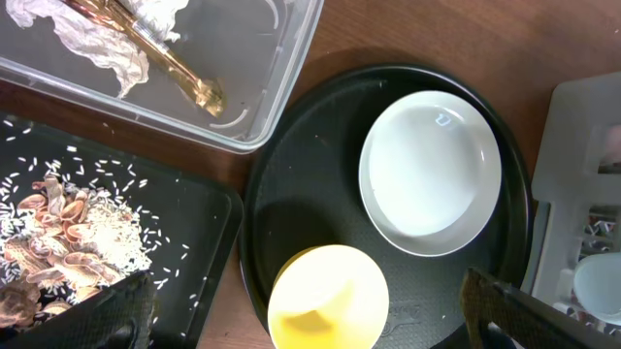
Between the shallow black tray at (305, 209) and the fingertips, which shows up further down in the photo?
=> the fingertips
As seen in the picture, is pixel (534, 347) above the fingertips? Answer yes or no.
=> no
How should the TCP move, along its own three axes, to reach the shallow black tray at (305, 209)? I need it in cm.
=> left: 0.7 cm, down: 11.0 cm and forward: 21.8 cm
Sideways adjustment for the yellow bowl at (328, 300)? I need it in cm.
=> right: 1.9 cm
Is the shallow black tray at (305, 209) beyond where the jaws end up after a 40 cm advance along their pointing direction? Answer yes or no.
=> no
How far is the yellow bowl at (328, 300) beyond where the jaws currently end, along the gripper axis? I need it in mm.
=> around 177 mm
